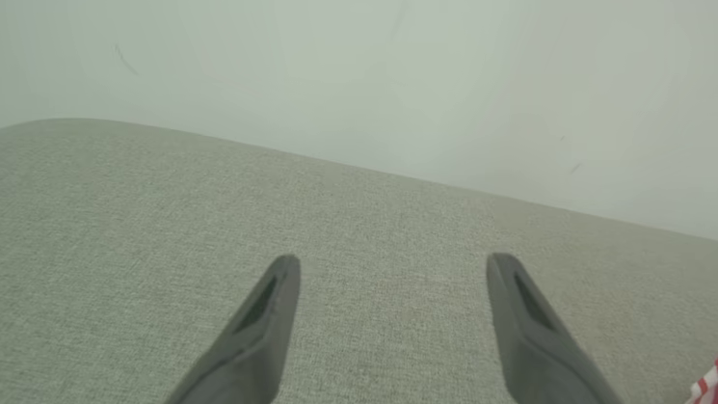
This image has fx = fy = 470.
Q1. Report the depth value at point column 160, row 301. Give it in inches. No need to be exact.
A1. Approximately 10 inches.

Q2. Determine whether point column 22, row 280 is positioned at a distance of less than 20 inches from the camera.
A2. Yes.

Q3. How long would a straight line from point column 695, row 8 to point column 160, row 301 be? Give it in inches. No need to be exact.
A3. Approximately 25 inches.

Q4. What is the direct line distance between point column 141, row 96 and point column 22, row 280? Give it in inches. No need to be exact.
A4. Approximately 16 inches.

